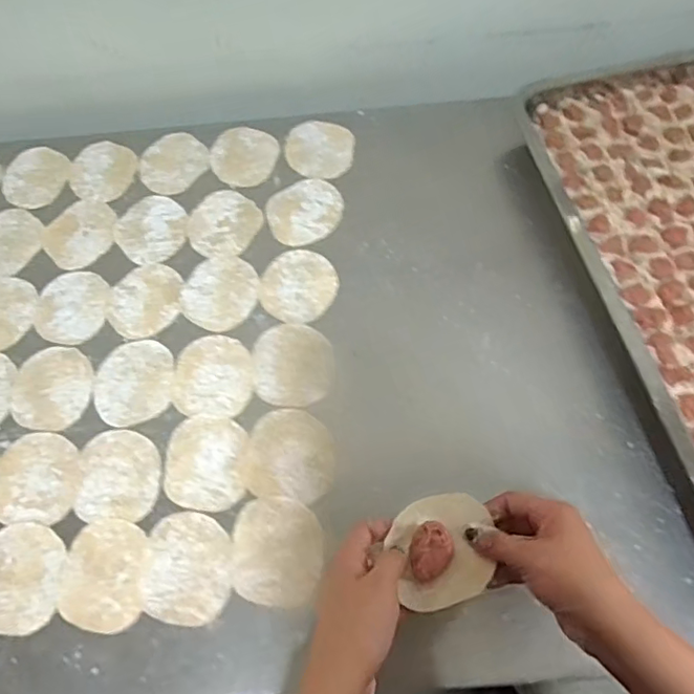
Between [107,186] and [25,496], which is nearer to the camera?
[25,496]

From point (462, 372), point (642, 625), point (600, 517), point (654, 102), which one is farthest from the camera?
point (654, 102)

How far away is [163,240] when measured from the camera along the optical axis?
0.630m

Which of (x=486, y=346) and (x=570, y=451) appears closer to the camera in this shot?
(x=570, y=451)

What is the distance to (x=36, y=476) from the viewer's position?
525mm

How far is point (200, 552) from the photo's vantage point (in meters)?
0.491

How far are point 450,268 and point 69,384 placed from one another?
1.276 feet

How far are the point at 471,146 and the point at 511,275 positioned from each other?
156mm

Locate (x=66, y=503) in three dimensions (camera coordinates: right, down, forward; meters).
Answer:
(-0.245, 0.137, 0.515)

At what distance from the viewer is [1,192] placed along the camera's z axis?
667mm

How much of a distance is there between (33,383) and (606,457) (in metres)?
0.531

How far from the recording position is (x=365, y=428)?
53.1 cm

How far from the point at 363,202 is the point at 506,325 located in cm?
20.4

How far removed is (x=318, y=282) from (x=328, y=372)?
10.0 cm

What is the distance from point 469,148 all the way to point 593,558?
43.6 cm

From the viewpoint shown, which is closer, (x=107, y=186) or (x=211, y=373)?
(x=211, y=373)

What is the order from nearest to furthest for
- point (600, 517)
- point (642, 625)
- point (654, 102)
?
point (642, 625)
point (600, 517)
point (654, 102)

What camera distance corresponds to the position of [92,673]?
45.5cm

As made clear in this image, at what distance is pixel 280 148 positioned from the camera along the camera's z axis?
680 mm

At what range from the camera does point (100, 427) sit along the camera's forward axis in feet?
1.782

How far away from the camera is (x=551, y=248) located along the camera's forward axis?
58.6 centimetres

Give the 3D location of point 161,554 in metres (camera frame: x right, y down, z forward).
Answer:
(-0.154, 0.173, 0.492)

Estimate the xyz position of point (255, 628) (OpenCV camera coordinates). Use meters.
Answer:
(-0.072, 0.222, 0.465)
